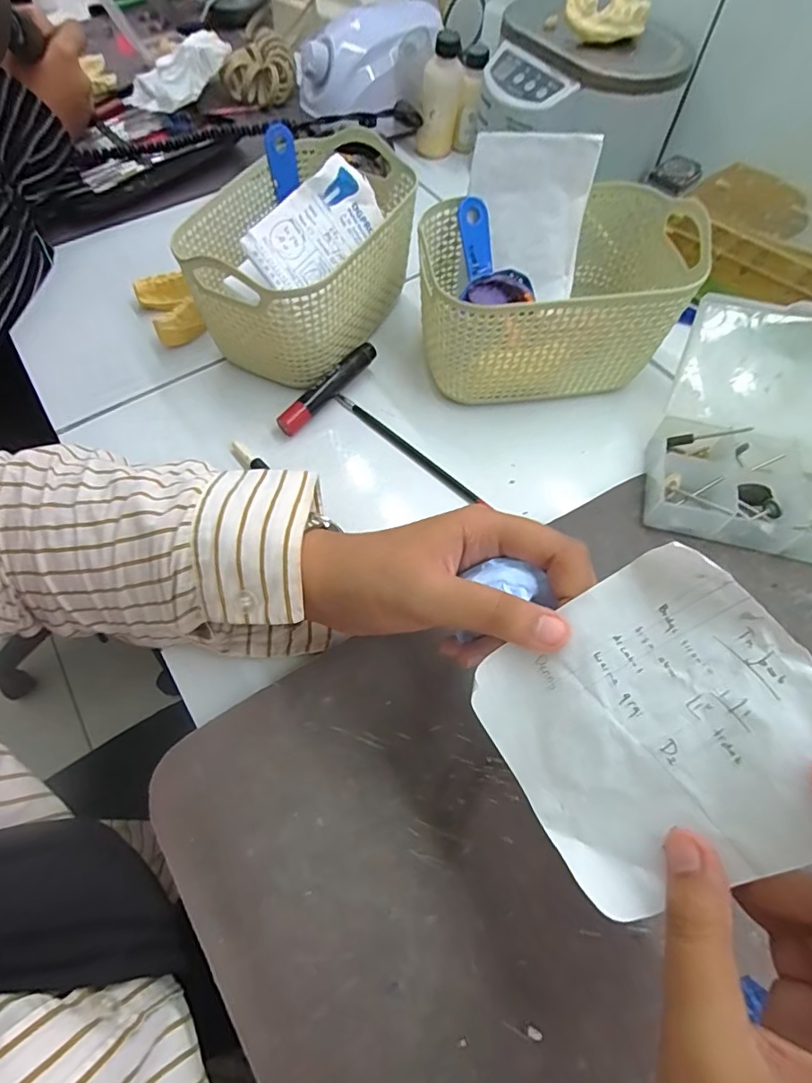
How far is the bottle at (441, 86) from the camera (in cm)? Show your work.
Opposite edges: (448, 29), (433, 160)
Real size ≈ 12.3 cm
Apparent size = sqrt((448 - 433)^2 + (160 - 29)^2) = 132 px
Focal length ≈ 510 px
Distance = focal length * real size / apparent size = 510 * 12.3 / 132 = 47.5 cm
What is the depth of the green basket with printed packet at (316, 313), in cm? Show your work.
Opposite edges: (209, 336), (412, 170)
Real size ≈ 19.2 cm
Apparent size = sqrt((412 - 209)^2 + (336 - 170)^2) = 262 px
Distance = focal length * real size / apparent size = 510 * 19.2 / 262 = 37.4 cm
